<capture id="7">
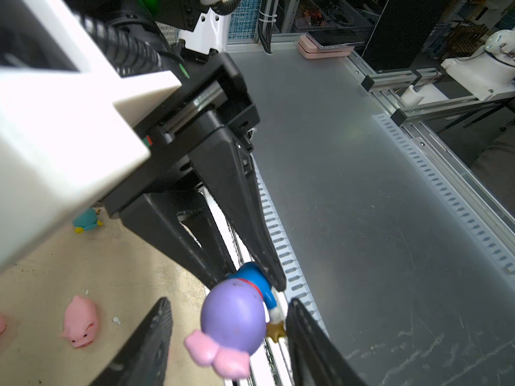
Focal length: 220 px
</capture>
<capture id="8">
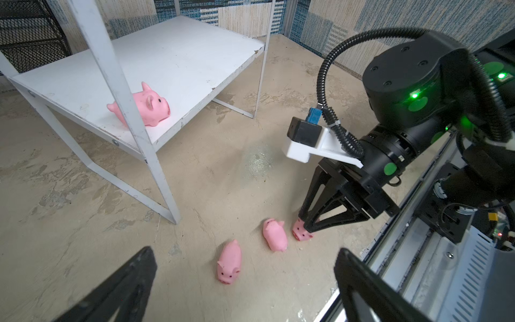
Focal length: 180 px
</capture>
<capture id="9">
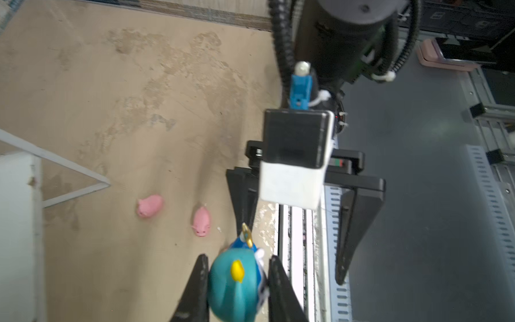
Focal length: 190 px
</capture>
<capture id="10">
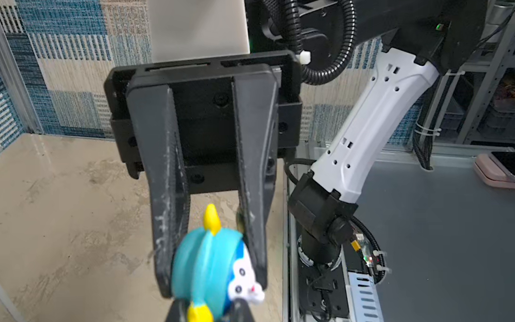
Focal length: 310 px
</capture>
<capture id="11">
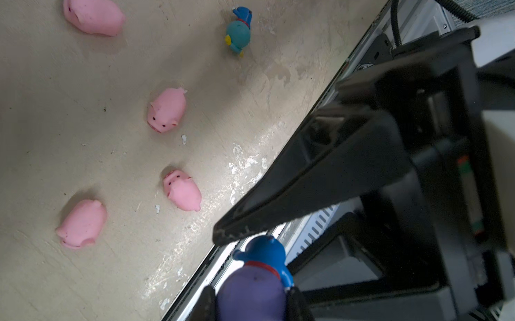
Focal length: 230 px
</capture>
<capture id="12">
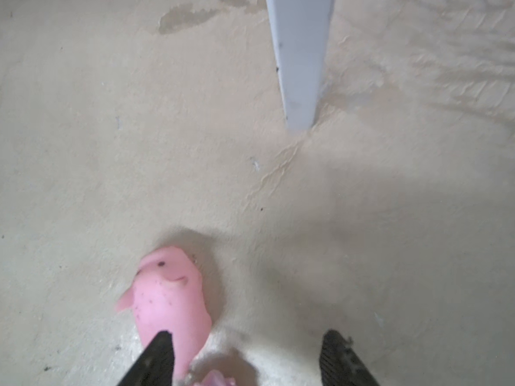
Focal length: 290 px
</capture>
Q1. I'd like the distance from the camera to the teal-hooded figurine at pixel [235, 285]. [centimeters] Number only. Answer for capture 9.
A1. 7.8

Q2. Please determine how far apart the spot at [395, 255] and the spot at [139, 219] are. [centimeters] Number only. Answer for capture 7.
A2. 40.8

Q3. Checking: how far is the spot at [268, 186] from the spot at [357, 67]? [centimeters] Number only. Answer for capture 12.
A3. 6.8

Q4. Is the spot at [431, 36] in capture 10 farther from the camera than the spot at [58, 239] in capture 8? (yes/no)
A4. yes

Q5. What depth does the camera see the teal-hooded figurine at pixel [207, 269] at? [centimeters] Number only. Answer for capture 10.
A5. 9.2

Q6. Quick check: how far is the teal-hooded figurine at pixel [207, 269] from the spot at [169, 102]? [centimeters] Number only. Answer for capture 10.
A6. 7.0

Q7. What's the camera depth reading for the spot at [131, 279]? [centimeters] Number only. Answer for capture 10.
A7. 50.3

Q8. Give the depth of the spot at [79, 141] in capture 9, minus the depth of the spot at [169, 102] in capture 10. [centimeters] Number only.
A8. 25.2

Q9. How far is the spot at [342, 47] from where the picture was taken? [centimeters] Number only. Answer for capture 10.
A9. 26.8

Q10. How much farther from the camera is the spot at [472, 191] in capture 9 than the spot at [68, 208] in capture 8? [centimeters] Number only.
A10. 19.2

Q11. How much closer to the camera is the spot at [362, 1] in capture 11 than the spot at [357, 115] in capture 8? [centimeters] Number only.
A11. 11.1

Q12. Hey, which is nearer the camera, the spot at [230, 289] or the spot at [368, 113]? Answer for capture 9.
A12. spot at [230, 289]

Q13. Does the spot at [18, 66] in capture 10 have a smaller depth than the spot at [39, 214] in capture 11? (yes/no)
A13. no

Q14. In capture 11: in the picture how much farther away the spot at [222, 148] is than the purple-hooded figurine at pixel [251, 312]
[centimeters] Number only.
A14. 21.7

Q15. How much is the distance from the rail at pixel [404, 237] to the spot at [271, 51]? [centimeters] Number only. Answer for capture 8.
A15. 66.6

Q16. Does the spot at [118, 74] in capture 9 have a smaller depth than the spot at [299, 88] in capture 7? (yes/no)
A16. yes

